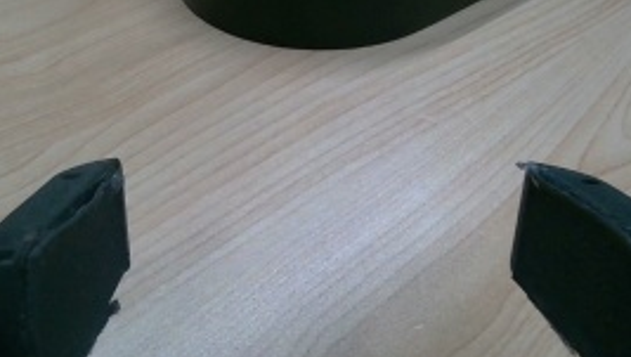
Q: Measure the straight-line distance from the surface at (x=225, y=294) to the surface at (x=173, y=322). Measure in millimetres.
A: Somewhere around 16 mm.
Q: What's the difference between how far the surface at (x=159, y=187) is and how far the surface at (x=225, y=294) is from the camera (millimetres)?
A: The surface at (x=159, y=187) is farther by 25 mm.
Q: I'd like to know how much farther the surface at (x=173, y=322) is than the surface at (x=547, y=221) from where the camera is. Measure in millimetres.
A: Around 53 mm deeper.
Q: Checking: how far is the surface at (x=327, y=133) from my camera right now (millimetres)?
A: I'd estimate 194 mm.
